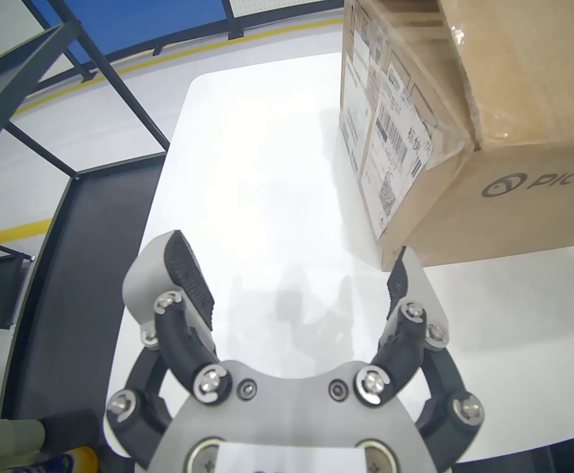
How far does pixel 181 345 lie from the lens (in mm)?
71

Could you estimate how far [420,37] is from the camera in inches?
4.58

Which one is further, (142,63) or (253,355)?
(142,63)

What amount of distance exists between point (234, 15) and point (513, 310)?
2515 millimetres

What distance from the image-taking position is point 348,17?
193mm

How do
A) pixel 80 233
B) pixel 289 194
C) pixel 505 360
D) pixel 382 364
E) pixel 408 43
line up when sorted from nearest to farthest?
pixel 382 364 → pixel 408 43 → pixel 505 360 → pixel 289 194 → pixel 80 233

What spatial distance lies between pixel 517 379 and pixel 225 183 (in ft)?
1.232

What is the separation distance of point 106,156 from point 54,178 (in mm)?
335

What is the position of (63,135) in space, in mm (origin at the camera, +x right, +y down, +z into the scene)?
(-1604, -724, 1483)

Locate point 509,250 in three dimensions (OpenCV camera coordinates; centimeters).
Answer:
(21.3, 1.3, 19.0)

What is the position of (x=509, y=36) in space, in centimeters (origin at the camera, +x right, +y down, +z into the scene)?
(10.5, -9.5, 8.4)

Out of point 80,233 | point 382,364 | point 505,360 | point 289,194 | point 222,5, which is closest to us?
point 382,364

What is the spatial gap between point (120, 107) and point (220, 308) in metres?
2.013

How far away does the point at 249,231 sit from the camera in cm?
26.6

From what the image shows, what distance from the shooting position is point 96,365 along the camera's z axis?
39.4 cm

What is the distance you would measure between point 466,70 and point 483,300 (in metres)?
0.204

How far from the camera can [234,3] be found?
1.624 m

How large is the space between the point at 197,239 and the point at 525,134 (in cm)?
28.9

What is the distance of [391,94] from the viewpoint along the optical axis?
140mm

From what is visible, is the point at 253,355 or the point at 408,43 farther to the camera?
the point at 253,355

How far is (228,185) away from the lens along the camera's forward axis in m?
0.302

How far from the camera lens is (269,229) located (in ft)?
0.864
